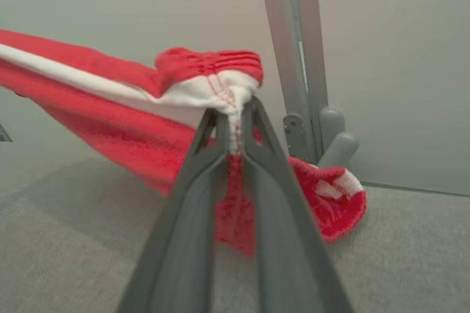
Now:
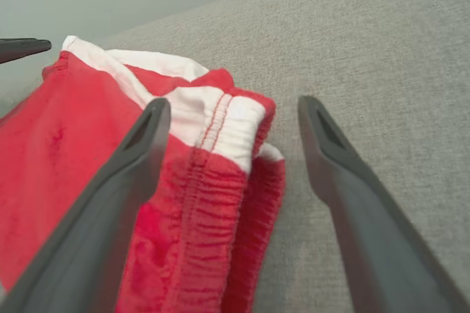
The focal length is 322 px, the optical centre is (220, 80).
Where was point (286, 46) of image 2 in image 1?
out of view
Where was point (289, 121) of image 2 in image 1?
out of view
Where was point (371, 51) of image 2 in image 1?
out of view
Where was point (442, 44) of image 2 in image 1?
out of view
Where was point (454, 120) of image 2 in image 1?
out of view
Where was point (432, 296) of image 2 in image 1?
on the gripper
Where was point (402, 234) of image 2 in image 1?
on the gripper
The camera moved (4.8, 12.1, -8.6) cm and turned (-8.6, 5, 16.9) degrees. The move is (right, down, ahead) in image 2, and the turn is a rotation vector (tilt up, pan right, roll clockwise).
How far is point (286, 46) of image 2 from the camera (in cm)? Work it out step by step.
In image 1: out of view, so can't triangulate
Depth: about 21.9 cm
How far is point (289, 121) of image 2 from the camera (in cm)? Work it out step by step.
In image 1: out of view, so can't triangulate
Depth: about 17.2 cm
